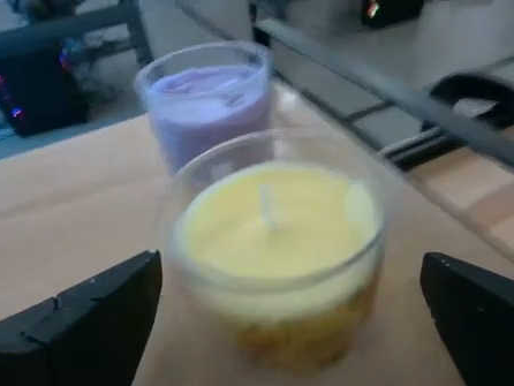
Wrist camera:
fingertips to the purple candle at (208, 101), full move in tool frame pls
Left: 0.028 metres, up: 0.046 metres, forward: 0.043 metres.

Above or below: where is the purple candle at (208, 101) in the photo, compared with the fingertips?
Above.

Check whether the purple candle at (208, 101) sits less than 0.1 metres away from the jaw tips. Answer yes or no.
Yes.

